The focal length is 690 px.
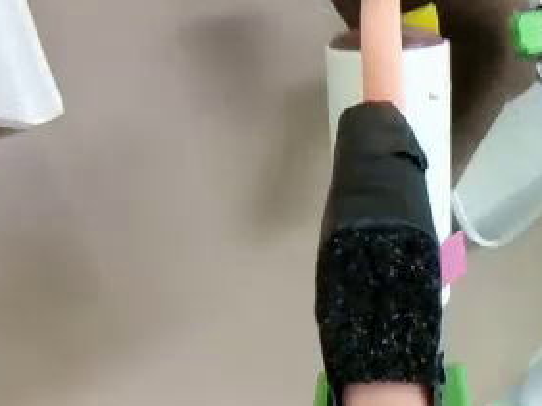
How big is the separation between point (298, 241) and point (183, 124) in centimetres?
12.2

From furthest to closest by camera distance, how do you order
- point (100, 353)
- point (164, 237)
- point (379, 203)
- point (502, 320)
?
point (502, 320), point (164, 237), point (100, 353), point (379, 203)

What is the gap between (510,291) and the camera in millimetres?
660

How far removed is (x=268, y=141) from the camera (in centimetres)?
50.6

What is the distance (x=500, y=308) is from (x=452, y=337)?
8.3cm

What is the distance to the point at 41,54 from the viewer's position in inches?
15.56

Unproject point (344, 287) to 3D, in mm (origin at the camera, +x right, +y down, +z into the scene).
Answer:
(10, 12, 98)

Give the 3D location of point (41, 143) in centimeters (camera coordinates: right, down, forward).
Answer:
(-13.8, -3.6, 40.2)

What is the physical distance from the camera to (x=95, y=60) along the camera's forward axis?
43.1 centimetres

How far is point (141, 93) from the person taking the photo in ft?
1.48

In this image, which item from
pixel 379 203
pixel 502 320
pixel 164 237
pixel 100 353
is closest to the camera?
pixel 379 203

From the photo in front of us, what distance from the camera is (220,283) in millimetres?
463

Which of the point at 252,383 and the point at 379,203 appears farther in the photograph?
the point at 252,383

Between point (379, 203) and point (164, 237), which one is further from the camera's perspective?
point (164, 237)

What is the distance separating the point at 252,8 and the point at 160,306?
0.769 feet

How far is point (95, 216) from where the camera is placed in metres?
0.42

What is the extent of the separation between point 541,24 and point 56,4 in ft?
0.96

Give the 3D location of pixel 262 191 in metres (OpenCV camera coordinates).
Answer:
(-0.007, -0.008, 0.496)

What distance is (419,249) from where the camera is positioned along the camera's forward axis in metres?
0.10

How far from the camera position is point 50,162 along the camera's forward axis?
1.328ft

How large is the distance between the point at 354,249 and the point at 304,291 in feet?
1.36

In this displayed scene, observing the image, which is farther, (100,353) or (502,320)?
(502,320)

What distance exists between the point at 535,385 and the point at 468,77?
25.30 inches
